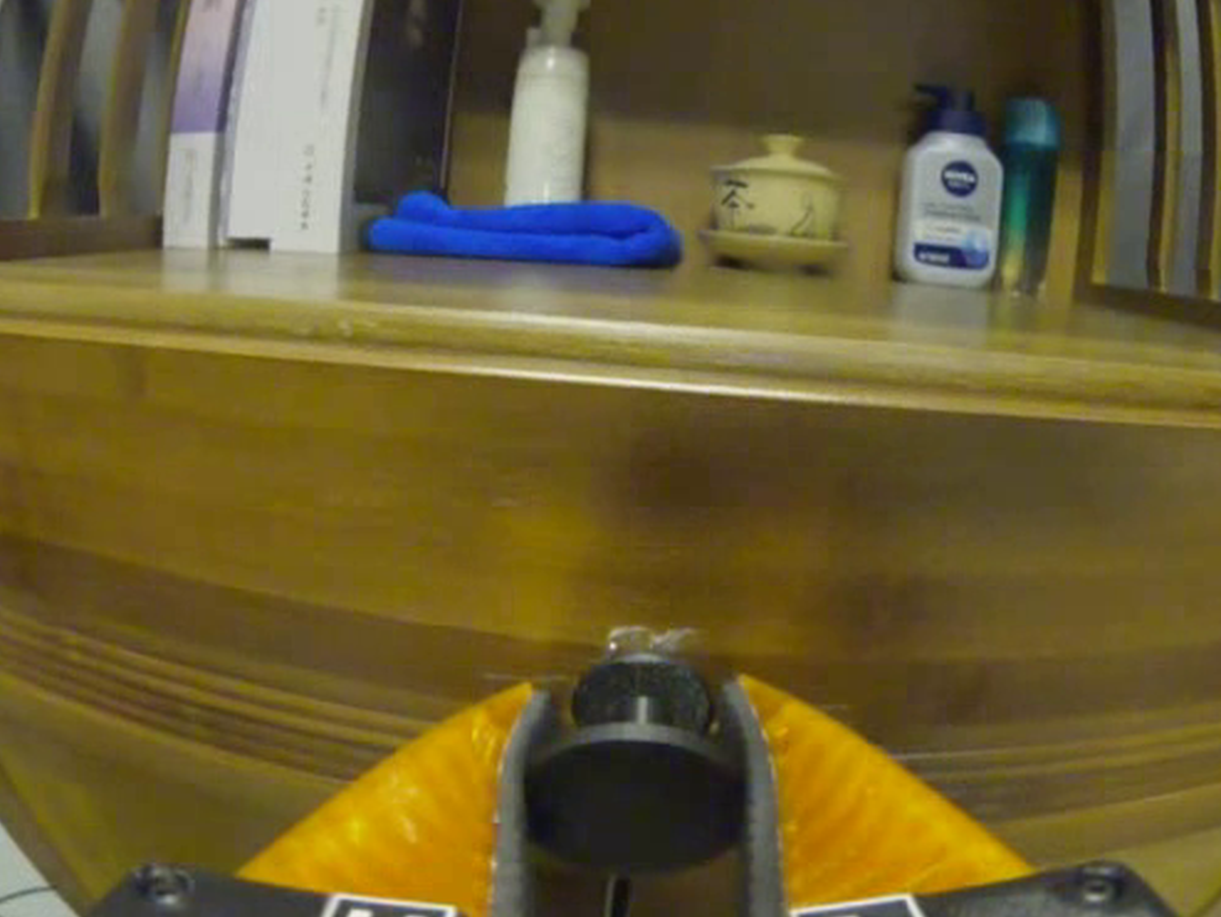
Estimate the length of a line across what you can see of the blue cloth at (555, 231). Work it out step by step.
Physical size ≈ 14.1 cm
Opposite edges: (372, 223), (680, 237)
Apparent size = √((680 - 372)² + (237 - 223)²) = 308 px
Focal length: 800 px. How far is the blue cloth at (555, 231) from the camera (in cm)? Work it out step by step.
Distance = focal length · physical size / apparent size = 800 · 14.1 / 308 = 36.6 cm
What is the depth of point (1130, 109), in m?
0.401
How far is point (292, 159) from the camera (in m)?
0.325
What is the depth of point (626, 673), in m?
0.125
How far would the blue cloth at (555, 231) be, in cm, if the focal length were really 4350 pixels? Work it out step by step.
Distance = focal length · physical size / apparent size = 4350 · 14.1 / 308 = 199.1 cm
